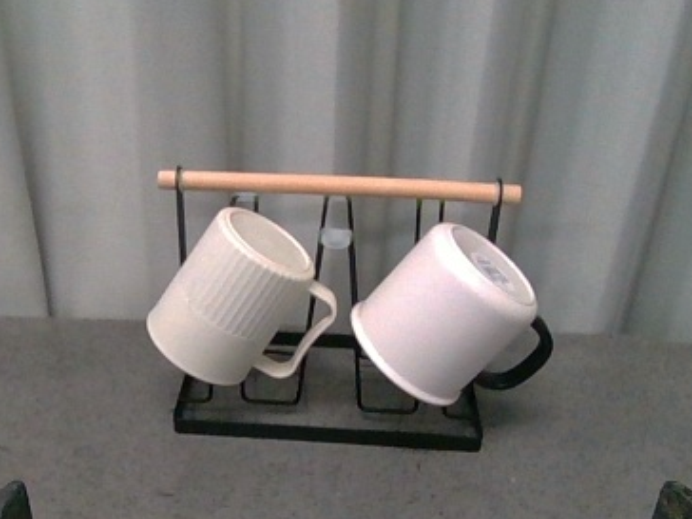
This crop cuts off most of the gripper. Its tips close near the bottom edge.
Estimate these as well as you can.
Q1. Advance the TCP 20 cm along its approach direction: would it remain short of the smooth white mug seen at (457, 299)?
A1. Yes

Q2. Tell me how much farther the gripper must advance to line up with the cup seen at (246, 276). (in cm)
A2. 35.0 cm forward.

Q3. Operator question: is the smooth white mug seen at (457, 299) to the gripper's left in this view?
A3. No

Q4. Does the cup seen at (246, 276) appear on the left or right relative to the tool tip?
A4. That's left.

